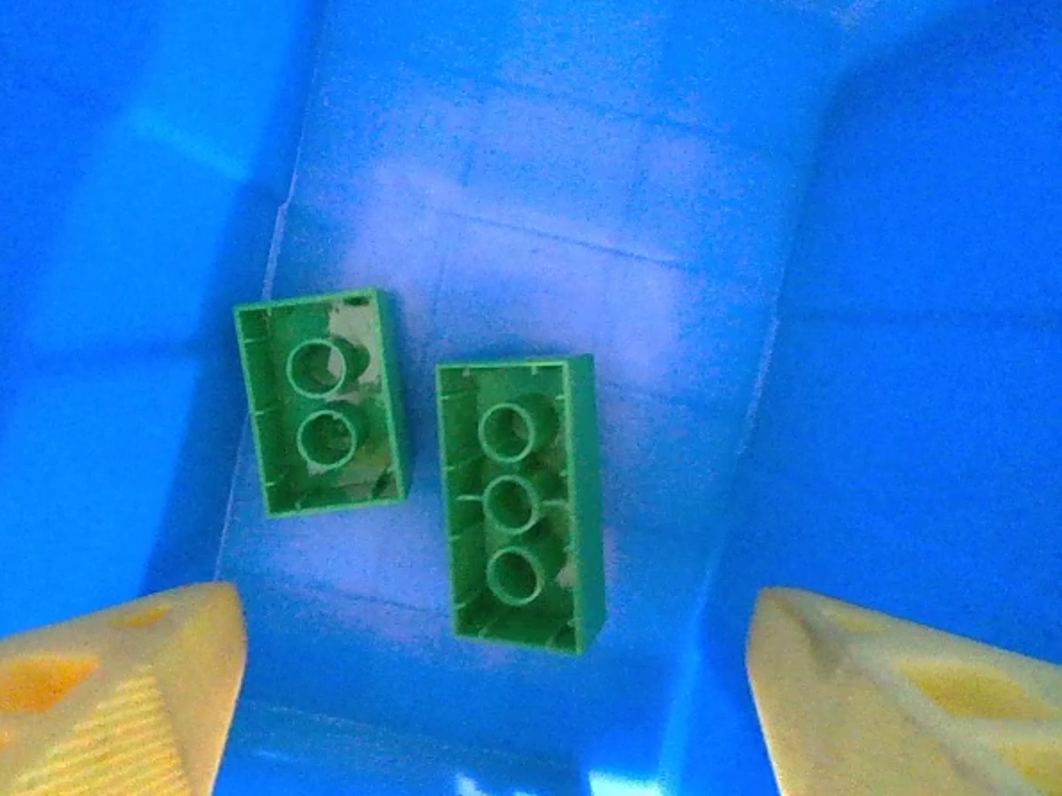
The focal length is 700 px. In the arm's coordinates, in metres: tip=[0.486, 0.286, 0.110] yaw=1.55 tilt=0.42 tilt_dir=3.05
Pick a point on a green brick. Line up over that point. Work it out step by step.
Green brick: pixel (516, 420)
Where the gripper would land: (487, 512)
Gap right in the image ~ 0.007 m
Gap up in the image ~ 0.018 m
Image right, in the arm's axes = (cos(yaw), sin(yaw)) = (cos(1.55), sin(1.55)) = (0.021, 1.000)
Image up, in the arm's axes = (-sin(yaw), cos(yaw)) = (-1.000, 0.021)
Move = gap right * image right + gap up * image up = 0.007 * (0.021, 1.000) + 0.018 * (-1.000, 0.021) = (-0.018, 0.007) m
New position = tip + move = (0.486, 0.286) + (-0.018, 0.007) = (0.468, 0.293) m
Length of the move = sqrt((-0.018)**2 + 0.007**2) = 0.019 m
Lined up before the move (within 0.02 m)? 0.019 < 0.02, so yes
